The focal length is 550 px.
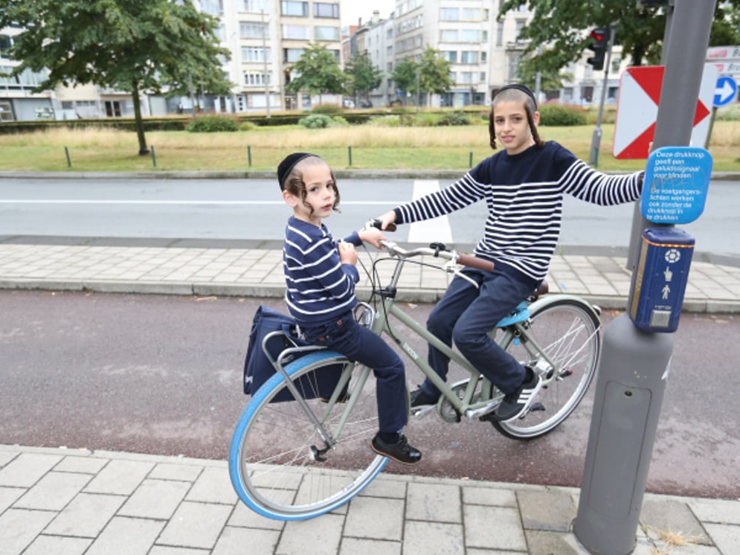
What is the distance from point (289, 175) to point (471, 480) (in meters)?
1.83

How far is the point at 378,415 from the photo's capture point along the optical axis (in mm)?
2717

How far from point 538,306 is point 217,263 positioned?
451 cm

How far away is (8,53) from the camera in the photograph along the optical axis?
17.5 m

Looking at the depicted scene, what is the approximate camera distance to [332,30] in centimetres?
7107

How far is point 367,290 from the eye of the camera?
5.59 m

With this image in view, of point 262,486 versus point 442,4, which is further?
point 442,4

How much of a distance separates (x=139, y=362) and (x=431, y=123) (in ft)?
97.1

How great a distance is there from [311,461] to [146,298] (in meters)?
3.48

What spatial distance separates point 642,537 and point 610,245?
579cm

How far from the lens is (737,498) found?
2.86 m

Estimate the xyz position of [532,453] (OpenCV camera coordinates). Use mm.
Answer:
(968, 1046, 3268)

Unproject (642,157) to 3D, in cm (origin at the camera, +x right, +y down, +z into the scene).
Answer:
(260, -114, 525)

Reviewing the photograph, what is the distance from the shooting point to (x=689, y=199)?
192cm

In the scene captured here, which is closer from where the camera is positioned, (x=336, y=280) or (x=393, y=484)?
(x=336, y=280)

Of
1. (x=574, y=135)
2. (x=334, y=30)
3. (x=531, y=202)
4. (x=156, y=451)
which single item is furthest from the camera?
(x=334, y=30)

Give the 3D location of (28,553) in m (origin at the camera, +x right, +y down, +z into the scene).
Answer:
(-1.51, 1.22, 2.44)

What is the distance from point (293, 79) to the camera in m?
66.3

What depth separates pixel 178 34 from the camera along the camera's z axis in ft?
54.8

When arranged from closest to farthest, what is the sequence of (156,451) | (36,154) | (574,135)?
1. (156,451)
2. (36,154)
3. (574,135)

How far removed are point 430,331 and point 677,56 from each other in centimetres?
243

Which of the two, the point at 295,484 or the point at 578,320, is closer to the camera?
the point at 295,484

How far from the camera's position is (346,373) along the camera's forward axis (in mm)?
2668
